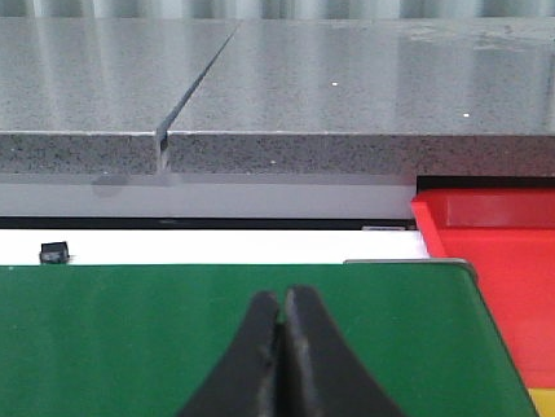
- Report the depth value at the surface at <494, 16>.
- 1094 mm
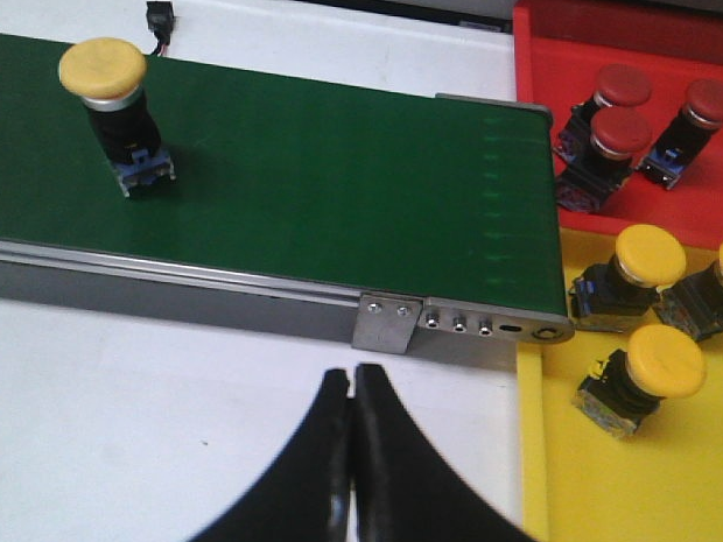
- Report the depth value at the surface at <69, 185>.
- 311 mm
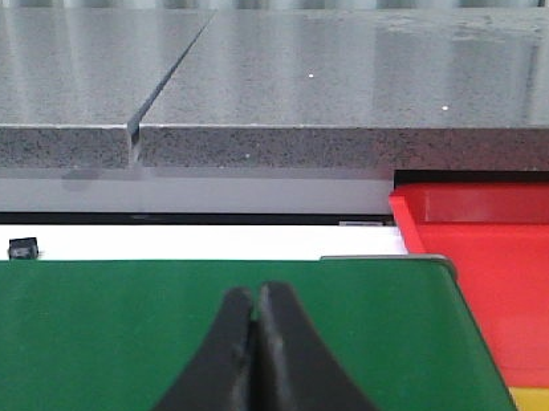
- Report the depth value at the surface at <92, 287>.
- 364 mm
